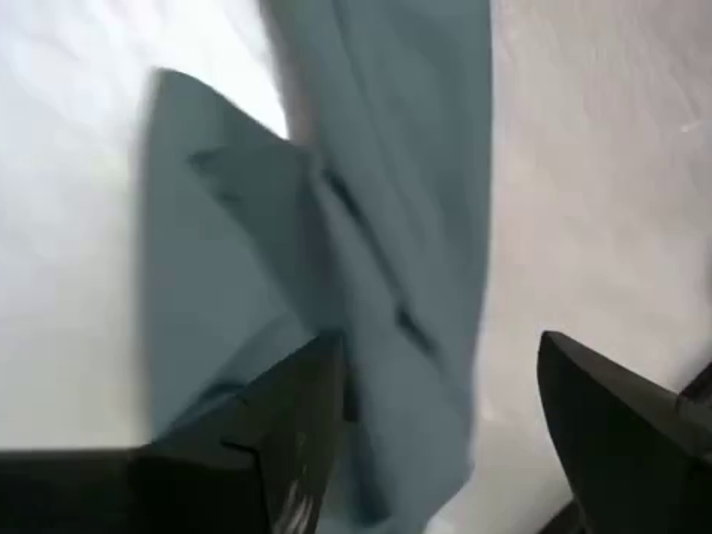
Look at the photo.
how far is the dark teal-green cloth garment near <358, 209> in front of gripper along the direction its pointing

Along the tool axis, the dark teal-green cloth garment near <358, 209> sits beyond the tool tip by 12.2 cm.

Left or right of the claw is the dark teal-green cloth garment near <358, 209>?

The side of the gripper that the dark teal-green cloth garment near <358, 209> is on is the left.

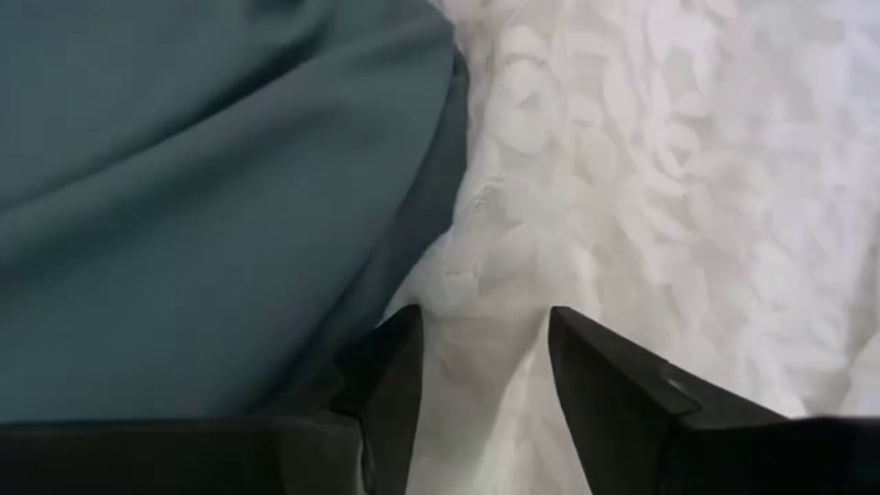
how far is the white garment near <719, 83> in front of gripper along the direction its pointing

Along the tool axis, the white garment near <719, 83> sits beyond the tool tip by 8.7 cm.

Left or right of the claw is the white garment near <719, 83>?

The side of the gripper that the white garment near <719, 83> is on is the right.

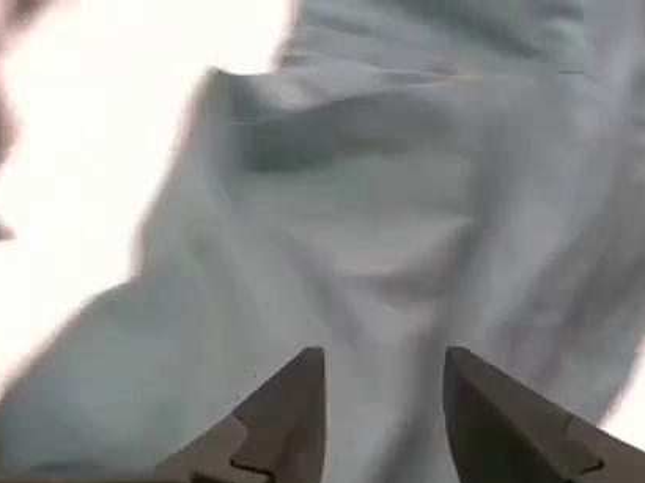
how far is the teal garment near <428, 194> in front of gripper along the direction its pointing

Along the tool axis, the teal garment near <428, 194> sits beyond the tool tip by 14.9 cm.

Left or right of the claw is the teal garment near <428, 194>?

The side of the gripper that the teal garment near <428, 194> is on is the right.

